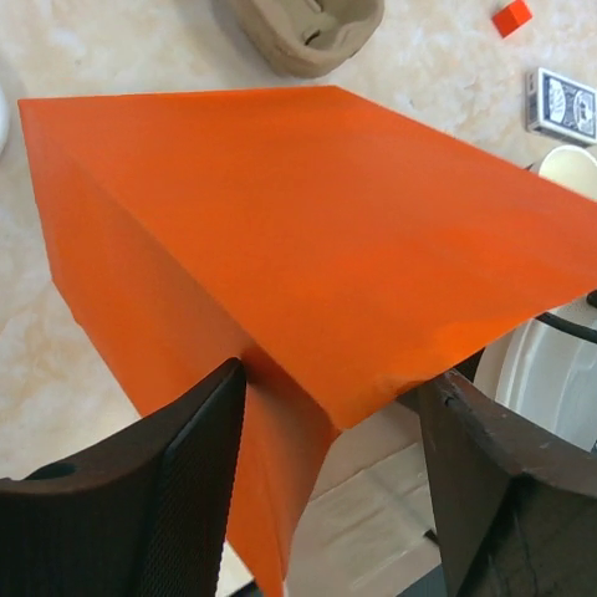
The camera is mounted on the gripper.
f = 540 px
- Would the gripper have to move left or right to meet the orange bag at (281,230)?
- Left
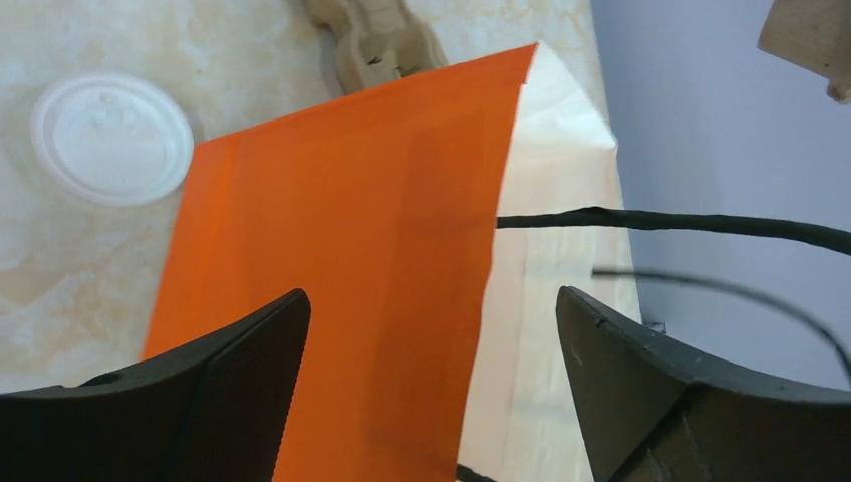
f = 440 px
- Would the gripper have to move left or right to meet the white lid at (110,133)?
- Left
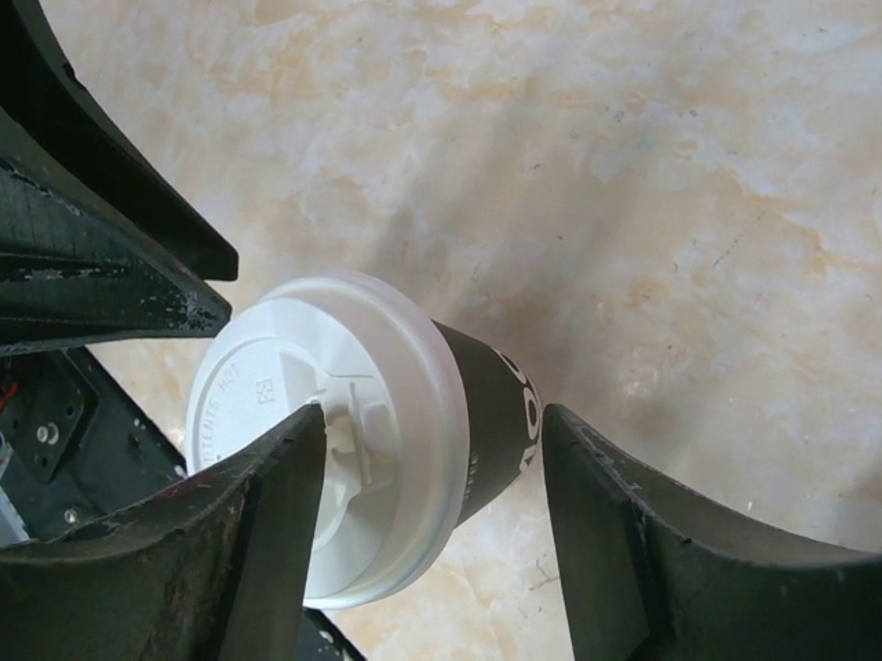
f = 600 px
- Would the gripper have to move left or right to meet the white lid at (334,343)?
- Left
